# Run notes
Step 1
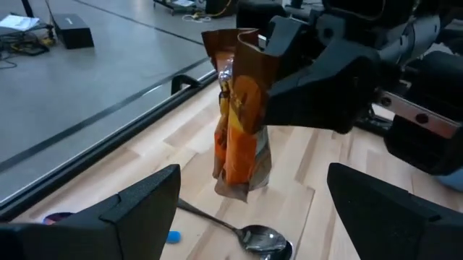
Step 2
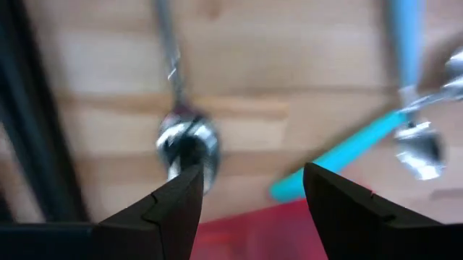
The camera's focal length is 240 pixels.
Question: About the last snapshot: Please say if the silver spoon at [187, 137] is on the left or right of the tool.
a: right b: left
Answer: b

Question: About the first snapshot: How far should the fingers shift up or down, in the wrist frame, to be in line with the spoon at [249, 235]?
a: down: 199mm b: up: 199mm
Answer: a

